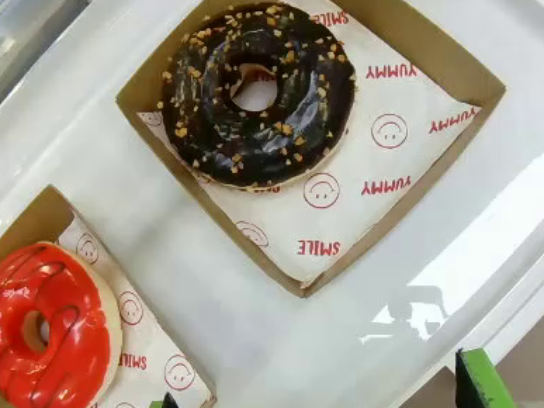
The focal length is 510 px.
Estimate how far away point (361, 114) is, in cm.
24.6
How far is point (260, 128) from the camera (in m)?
0.23
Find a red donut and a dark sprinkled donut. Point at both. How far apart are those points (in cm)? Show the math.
Red donut: pixel (51, 381), depth ≈ 23.5 cm
Dark sprinkled donut: pixel (242, 147), depth ≈ 23.0 cm
Gap in the image plane ≈ 15.2 cm
Depth gap = 23.5 − 23.0 = 0.5 cm
Distance = √(gap in the image plane² + depth gap²) = √(15.2² + 0.5²) = 15.2 cm
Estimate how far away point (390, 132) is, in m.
0.24
